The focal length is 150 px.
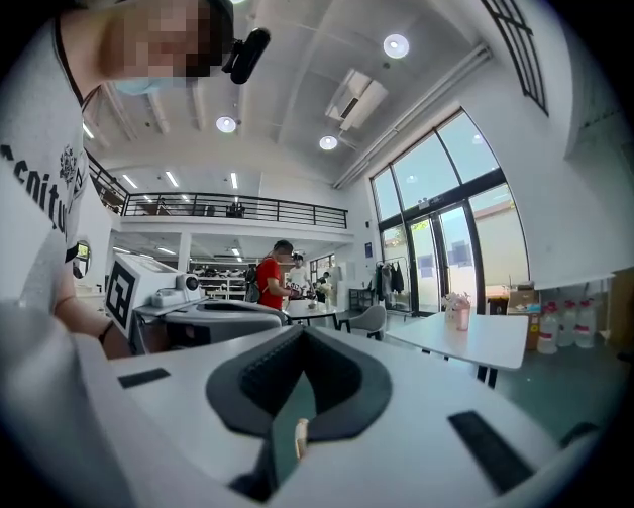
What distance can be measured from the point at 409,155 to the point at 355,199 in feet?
7.36

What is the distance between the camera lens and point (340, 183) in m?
5.36

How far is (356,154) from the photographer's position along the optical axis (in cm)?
449.9

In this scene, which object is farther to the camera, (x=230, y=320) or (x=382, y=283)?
(x=382, y=283)

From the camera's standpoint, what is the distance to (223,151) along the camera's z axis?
3.88 meters

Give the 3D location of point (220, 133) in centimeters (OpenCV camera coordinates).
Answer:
(-306.7, -392.0, 358.6)

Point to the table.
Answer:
[466, 339]

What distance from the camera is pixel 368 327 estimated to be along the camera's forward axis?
4.753 ft

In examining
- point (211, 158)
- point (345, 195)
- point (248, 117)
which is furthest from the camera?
point (345, 195)

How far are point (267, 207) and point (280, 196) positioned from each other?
23.24 inches

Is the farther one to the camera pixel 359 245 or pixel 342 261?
pixel 342 261

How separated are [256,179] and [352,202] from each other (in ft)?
11.67

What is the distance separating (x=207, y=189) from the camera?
4.84m

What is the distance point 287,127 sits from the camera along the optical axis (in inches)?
150.89

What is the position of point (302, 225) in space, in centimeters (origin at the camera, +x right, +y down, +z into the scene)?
(-47.0, -91.3, 481.8)

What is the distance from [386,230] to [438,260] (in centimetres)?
178.4

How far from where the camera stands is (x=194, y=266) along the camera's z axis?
380.8 centimetres

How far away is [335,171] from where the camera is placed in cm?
544.3
